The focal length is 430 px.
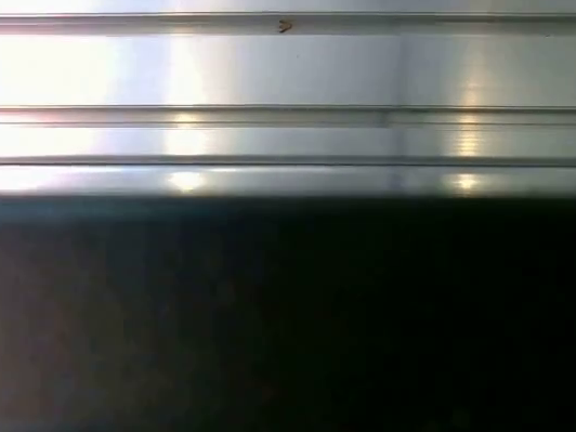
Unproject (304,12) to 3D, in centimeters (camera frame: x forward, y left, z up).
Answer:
(18.7, -0.7, 8.9)

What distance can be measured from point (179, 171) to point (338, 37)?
9.0 centimetres

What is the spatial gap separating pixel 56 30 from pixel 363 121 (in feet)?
0.46

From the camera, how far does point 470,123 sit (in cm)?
18.5

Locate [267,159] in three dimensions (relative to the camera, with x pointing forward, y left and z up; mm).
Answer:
(188, 9, 25)

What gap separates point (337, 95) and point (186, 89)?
66 millimetres

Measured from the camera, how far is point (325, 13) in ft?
0.61

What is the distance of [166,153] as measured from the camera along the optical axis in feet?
0.63

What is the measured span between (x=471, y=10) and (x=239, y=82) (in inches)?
4.08

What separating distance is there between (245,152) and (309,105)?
34 mm

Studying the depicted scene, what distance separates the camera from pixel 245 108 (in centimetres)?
18.9

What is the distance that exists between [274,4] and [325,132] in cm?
6.0

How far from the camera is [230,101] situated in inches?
7.44

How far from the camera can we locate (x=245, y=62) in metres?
0.19

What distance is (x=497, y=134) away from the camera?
184 millimetres

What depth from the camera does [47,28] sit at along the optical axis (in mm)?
191

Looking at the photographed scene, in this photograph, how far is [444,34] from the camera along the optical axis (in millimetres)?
183

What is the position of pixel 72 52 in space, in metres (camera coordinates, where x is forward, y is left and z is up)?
(0.192, 0.096, 0.073)
